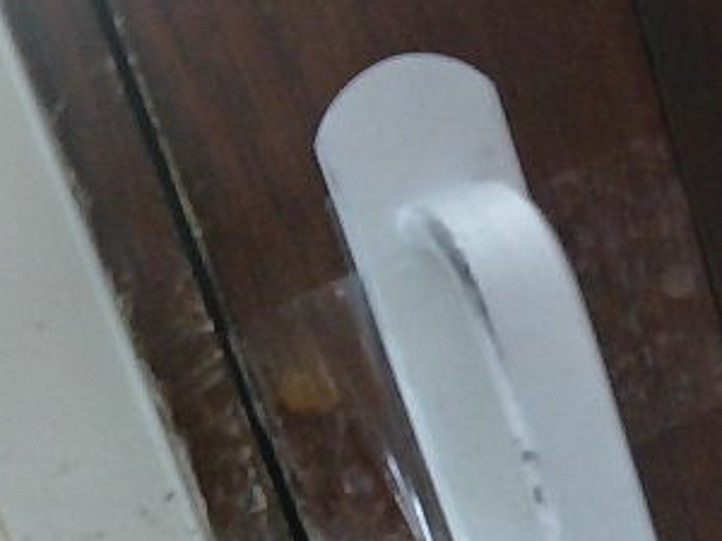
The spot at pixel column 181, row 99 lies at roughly 0.17 meters from the camera.
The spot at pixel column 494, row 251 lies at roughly 0.15 meters from the camera.
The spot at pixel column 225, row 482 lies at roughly 0.17 meters from the camera.
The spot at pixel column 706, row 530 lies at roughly 0.19 meters from the camera.
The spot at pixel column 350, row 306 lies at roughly 0.17 meters from the camera.
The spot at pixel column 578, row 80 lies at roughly 0.18 meters from the camera.
